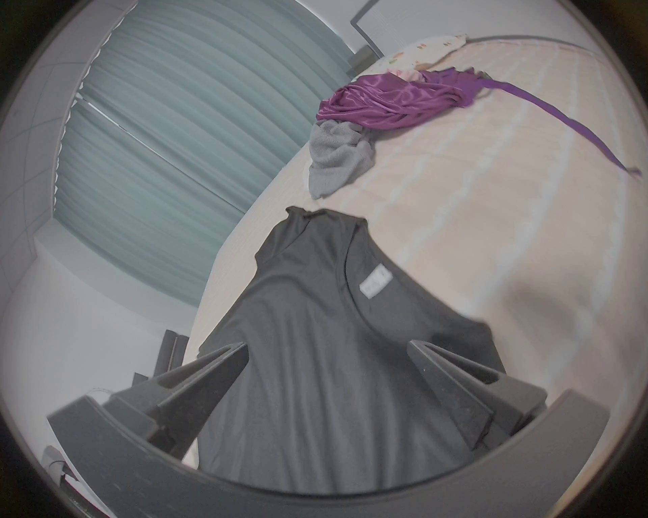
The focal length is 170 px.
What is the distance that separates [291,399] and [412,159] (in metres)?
0.343

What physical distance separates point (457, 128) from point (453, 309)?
0.848 feet

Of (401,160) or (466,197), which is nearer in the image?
(466,197)

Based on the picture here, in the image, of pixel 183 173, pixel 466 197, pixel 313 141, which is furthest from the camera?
pixel 183 173

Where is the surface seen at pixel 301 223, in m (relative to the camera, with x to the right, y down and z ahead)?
(-0.043, -0.066, 0.327)

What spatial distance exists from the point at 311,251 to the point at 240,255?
43.6 centimetres

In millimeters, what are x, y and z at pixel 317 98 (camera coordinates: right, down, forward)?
(-49, -1311, 1128)

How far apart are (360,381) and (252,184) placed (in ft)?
5.423

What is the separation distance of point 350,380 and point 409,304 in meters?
0.082

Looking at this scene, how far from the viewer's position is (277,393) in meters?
0.172

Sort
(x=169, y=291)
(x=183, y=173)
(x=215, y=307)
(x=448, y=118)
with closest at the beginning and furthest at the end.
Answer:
(x=448, y=118), (x=215, y=307), (x=183, y=173), (x=169, y=291)

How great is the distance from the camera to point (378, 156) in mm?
291

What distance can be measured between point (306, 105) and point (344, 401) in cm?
171.7

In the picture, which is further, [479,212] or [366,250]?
[366,250]

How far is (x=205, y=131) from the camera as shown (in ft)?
3.481

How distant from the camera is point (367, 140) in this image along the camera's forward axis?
1.039 ft

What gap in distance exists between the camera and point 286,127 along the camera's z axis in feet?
3.991

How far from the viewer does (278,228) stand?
36.1 centimetres

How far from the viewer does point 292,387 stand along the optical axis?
164mm

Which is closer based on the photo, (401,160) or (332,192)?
(401,160)

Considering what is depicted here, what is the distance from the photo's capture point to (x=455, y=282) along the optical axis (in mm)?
117

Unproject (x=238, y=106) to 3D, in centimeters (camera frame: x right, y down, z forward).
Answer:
(-67.6, -120.1, 101.9)

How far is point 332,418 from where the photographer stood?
4.65 inches
